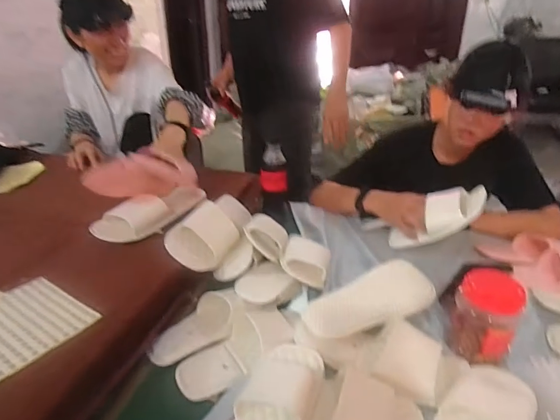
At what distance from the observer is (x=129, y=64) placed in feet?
4.032

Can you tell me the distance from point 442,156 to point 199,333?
880 mm

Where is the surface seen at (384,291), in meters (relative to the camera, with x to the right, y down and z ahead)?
(0.187, 0.146, 0.717)

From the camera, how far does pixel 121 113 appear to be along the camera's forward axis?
1.278 m

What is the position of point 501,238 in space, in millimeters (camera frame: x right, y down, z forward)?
(549, 71, 991)

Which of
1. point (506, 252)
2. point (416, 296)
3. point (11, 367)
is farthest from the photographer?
point (506, 252)

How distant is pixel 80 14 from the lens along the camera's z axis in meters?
1.060

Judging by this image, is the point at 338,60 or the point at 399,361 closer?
the point at 399,361

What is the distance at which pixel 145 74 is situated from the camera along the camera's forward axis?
123.0 cm

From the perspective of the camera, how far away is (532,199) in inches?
41.89

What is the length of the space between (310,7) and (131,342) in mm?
1292

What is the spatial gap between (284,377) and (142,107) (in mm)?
1000

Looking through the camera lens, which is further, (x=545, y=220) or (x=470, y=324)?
(x=545, y=220)

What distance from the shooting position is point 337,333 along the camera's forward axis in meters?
0.650

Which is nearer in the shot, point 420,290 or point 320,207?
point 420,290

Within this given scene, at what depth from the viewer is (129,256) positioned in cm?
90.1

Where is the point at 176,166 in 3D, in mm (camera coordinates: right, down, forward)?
(-194, -81, 749)

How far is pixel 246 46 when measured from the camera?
58.78 inches

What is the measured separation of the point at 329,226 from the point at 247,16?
34.70 inches

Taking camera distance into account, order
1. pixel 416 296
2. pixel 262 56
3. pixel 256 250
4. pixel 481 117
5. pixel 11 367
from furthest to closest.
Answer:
pixel 262 56 > pixel 481 117 > pixel 256 250 > pixel 416 296 > pixel 11 367

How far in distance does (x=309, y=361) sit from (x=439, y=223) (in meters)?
0.419

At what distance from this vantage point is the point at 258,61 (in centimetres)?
148.7

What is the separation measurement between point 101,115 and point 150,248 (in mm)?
628
